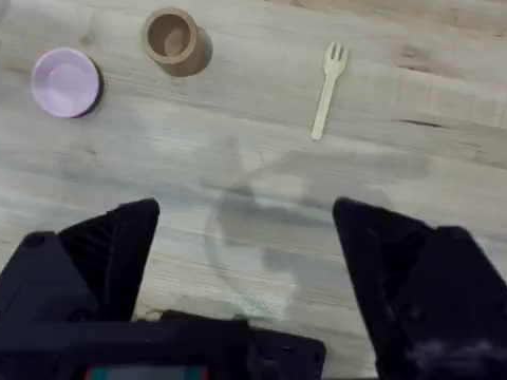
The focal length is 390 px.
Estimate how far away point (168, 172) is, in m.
0.46
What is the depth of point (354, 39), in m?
0.44
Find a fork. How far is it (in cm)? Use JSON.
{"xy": [336, 57], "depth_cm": 44.2}
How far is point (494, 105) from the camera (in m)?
0.44
